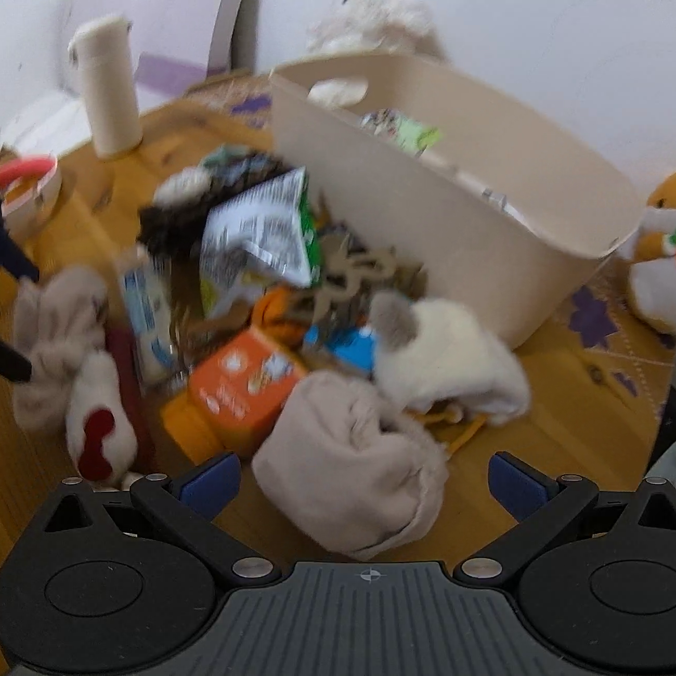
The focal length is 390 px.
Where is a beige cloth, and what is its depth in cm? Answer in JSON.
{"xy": [356, 472], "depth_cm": 14.7}
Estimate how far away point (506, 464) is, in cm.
11.1
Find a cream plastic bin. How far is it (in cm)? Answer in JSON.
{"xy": [506, 268], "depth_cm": 20.4}
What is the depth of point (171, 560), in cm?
5.4
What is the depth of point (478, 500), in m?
0.227
